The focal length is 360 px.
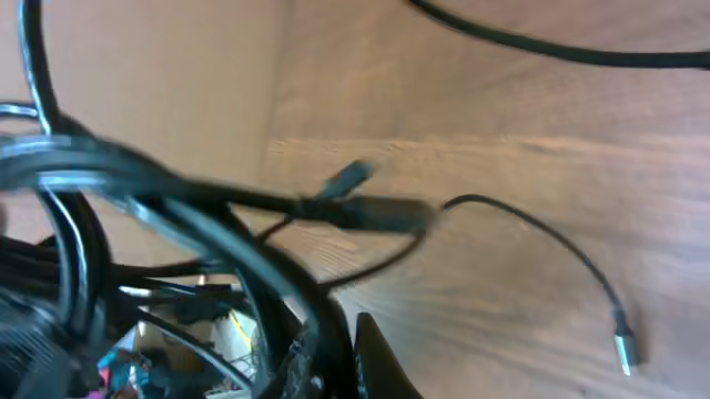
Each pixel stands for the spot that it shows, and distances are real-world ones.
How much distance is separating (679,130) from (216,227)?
1.033 ft

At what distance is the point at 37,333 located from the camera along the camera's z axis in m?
0.114

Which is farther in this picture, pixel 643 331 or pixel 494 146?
pixel 494 146

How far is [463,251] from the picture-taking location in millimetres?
388

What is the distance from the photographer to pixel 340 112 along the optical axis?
2.110 feet

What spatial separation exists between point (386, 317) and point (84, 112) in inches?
28.71

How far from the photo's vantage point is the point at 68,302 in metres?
0.114

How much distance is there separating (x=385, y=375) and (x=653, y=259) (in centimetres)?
28.3

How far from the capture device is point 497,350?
0.340 metres

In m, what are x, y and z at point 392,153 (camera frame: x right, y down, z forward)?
(0.056, -0.062, 0.509)

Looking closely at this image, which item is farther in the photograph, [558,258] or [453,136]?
[453,136]

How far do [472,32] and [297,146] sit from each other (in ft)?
1.463

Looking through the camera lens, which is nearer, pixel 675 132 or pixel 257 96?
pixel 675 132

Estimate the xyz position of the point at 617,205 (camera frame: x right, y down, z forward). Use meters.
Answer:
(0.204, 0.006, 0.276)

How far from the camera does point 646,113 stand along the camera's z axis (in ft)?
0.881

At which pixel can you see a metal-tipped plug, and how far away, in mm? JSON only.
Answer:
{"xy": [624, 354], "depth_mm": 259}

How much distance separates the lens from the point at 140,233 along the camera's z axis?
0.810 metres

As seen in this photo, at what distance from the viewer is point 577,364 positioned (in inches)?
11.15
